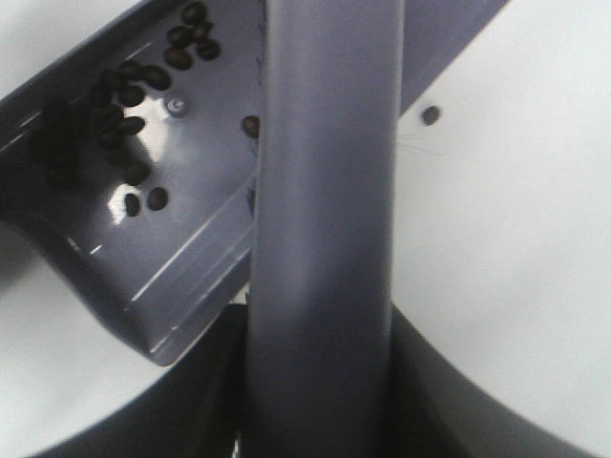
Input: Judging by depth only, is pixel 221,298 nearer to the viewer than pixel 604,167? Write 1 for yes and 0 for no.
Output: 1
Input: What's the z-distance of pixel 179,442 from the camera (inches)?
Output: 2.5
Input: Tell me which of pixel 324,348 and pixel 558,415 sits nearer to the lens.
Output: pixel 324,348
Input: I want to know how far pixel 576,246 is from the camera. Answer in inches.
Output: 9.1
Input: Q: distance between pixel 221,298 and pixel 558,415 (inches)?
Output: 6.9
